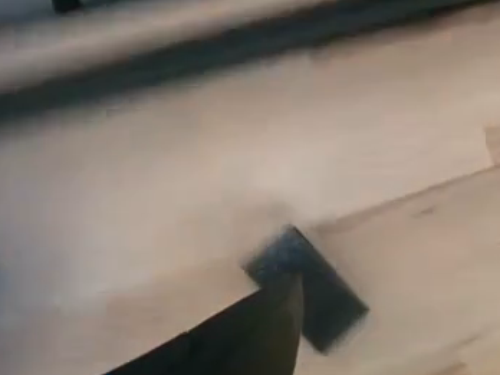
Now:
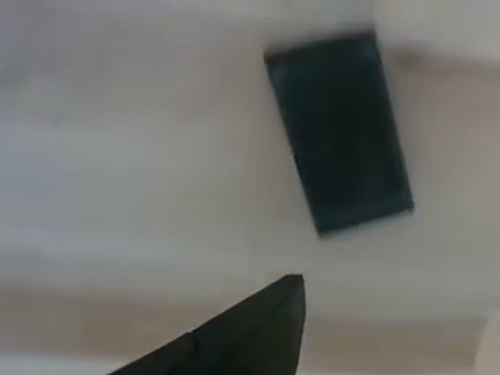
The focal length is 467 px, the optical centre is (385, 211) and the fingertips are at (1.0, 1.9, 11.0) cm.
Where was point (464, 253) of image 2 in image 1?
[420, 323]
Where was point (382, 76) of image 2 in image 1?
[313, 247]
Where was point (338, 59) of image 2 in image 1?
[283, 250]
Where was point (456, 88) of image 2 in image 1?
[359, 230]
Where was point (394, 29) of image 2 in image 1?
[307, 216]
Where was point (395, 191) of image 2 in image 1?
[348, 306]
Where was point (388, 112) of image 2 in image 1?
[326, 265]
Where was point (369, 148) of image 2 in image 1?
[323, 288]
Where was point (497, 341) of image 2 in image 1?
[481, 371]
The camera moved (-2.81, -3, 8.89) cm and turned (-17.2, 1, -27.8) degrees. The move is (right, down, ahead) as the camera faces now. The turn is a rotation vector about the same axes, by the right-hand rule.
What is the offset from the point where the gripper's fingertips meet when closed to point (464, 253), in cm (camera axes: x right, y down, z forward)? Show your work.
In image 1: (420, 323)
Lens distortion: small
Corrected for the turn = (420, 323) rotated by (17.2, -1, 27.8) degrees = (390, 187)
Shift in x = 390 − 464 = -74 px
Pixels from centre = 390 − 385 = 5 px
Depth = (focal length × move right − pixels from centre × move ahead) / shift = (467 × (-2.81) − 5 × 8.89) / (-74) = (-1312.27 − 44.45) / (-74) = -1356.72 / (-74) = 18.3 cm
Right of the camera = (x − centre x) × depth / focal length = (464 − 385) × 18.3 / 467 = 3.1 cm
Down from the camera = (y − centre y) × depth / focal length = (253 − 211) × 18.3 / 467 = 1.6 cm
From the fingertips = (right, down, depth) − fingertips = (3.1, 1.6, 18.3) − (1.0, 1.9, 11.0) = (2.1, -0.3, 7.3) cm
Would closing now pinch that exact spot? no
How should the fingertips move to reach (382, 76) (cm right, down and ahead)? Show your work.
In image 1: (313, 247)
Lens distortion: small
Corrected for the turn = (313, 247) rotated by (17.2, -1, 27.8) degrees = (328, 69)
Shift in x = 328 − 382 = -54 px
Pixels from centre = 328 − 385 = -57 px
Depth = (focal length × move right − pixels from centre × move ahead) / shift = (467 × (-2.81) − (-57) × 8.89) / (-54) = (-1312.27 − (-506.73)) / (-54) = -805.54 / (-54) = 14.9 cm
Right of the camera = (x − centre x) × depth / focal length = (382 − 385) × 14.9 / 467 = -0.1 cm
Down from the camera = (y − centre y) × depth / focal length = (76 − 211) × 14.9 / 467 = -4.3 cm
From the fingertips = (right, down, depth) − fingertips = (-0.1, -4.3, 14.9) − (1.0, 1.9, 11.0) = (-1.1, -6.2, 3.9) cm
Would closing now pinch that exact spot? no
